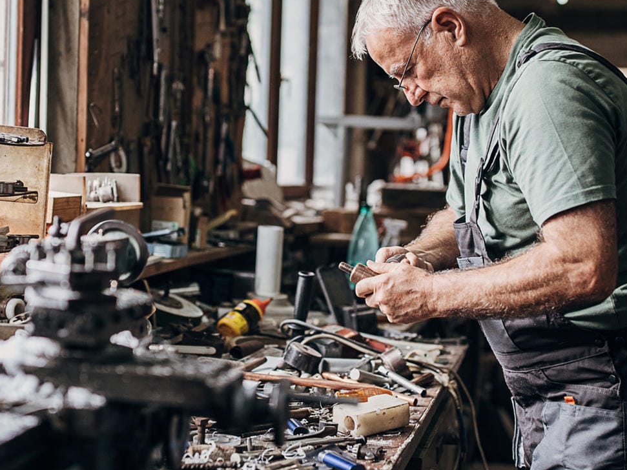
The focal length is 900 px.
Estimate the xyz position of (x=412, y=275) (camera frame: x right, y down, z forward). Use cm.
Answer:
(18, 8, 174)

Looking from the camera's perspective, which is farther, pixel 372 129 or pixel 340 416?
pixel 372 129

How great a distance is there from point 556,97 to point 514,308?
1.21 ft

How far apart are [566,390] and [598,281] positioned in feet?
0.98

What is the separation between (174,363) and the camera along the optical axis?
1.05 metres

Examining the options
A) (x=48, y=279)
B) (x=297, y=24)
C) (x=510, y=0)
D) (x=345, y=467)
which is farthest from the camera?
(x=510, y=0)

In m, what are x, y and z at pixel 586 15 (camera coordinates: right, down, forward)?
(3.16, -2.56, 11.07)

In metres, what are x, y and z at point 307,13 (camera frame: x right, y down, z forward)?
(-0.04, -1.42, 5.91)

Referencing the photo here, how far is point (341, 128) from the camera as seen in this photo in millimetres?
5090

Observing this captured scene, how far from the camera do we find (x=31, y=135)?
207cm

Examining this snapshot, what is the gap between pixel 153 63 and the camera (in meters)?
3.18

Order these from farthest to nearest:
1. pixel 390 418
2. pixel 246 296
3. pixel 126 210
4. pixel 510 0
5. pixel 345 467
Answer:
pixel 510 0
pixel 246 296
pixel 126 210
pixel 390 418
pixel 345 467

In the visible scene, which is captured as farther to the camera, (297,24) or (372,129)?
(372,129)

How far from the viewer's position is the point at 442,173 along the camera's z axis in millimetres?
5652

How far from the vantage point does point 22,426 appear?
0.95 meters

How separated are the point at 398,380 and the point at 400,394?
12 cm

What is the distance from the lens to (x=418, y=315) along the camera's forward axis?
68.7 inches

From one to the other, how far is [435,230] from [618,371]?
2.19 ft

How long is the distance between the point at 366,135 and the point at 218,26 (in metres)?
3.33

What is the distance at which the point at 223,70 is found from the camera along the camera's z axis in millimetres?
4084

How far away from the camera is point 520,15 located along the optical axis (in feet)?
36.6

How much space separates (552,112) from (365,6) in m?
0.56

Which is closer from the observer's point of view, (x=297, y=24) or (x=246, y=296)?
(x=246, y=296)
